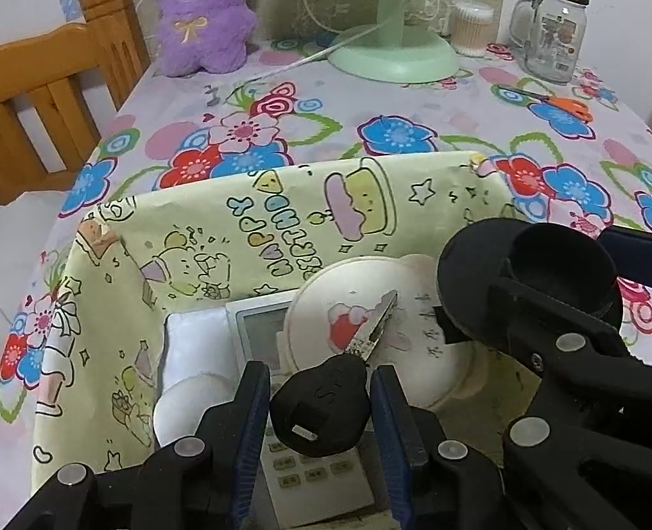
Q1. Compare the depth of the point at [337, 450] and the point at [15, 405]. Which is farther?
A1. The point at [15, 405] is further away.

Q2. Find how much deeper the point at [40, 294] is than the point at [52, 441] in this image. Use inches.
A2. By about 5.9 in.

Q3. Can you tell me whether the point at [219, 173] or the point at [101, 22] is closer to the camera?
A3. The point at [219, 173], it seems.

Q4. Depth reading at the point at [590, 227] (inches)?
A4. Depth: 10.5 in.

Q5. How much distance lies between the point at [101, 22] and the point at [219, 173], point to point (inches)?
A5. They're about 14.4 in apart.

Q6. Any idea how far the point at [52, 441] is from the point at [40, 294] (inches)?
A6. Estimated: 8.0 in.

